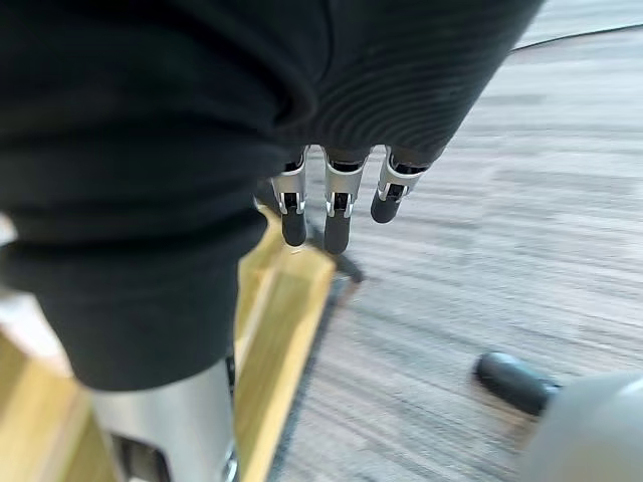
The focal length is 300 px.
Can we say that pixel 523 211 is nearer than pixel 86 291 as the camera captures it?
No

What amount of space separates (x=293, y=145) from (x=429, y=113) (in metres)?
0.031

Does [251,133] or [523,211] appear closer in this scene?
[251,133]

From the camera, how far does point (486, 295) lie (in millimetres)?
515

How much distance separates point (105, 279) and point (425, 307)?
0.563 m

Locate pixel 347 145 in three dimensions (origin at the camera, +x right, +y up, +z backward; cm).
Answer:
(0.8, 2.7, -7.5)

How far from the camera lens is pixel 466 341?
1.665 ft

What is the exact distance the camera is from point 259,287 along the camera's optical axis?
394 millimetres

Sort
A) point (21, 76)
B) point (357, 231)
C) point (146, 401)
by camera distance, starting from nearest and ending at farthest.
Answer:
point (21, 76)
point (146, 401)
point (357, 231)

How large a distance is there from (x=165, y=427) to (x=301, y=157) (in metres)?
0.087

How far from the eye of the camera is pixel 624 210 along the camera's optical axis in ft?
1.546

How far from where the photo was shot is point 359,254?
640 millimetres

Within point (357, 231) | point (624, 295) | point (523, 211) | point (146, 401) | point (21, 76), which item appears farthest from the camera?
point (357, 231)

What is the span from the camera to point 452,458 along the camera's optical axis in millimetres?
468

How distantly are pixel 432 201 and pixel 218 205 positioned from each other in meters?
0.617

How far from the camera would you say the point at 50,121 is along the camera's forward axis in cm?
3.7

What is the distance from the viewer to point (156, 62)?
0.122ft

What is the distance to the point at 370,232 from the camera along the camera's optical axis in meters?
0.645

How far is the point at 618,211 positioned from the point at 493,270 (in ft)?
0.666

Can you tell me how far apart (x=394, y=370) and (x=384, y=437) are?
11.0 cm

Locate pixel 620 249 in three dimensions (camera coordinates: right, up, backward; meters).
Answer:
(0.467, 0.004, -0.458)

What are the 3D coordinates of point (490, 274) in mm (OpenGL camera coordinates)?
(303, -39, -523)

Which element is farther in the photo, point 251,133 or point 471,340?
point 471,340
